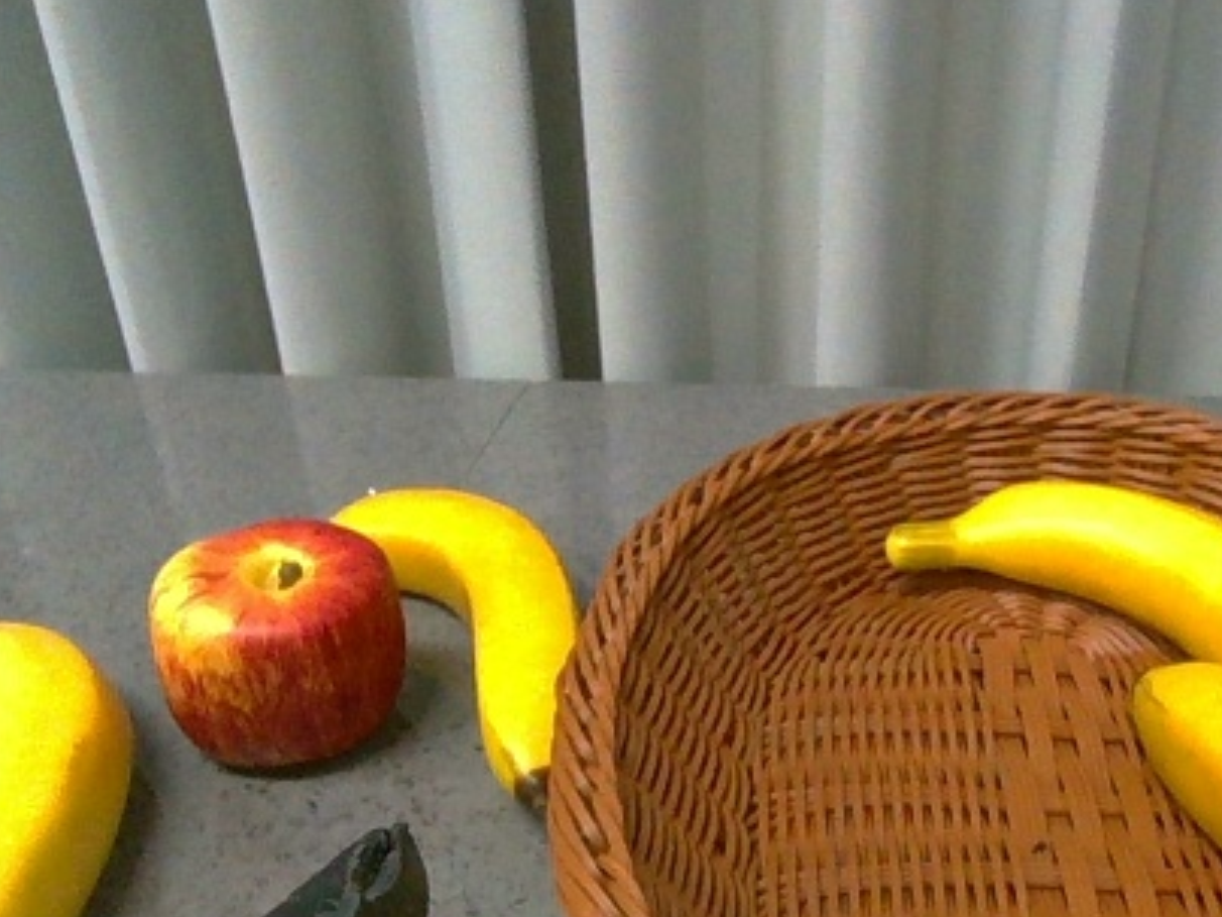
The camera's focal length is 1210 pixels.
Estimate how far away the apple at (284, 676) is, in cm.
37.0
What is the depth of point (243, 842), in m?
0.330
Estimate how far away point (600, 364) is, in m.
0.656
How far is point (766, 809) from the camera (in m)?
0.326
